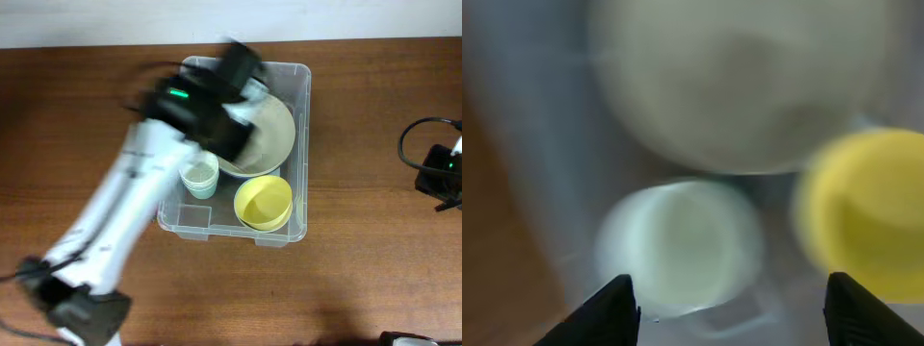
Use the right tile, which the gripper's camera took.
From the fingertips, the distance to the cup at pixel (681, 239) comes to 20.1cm.
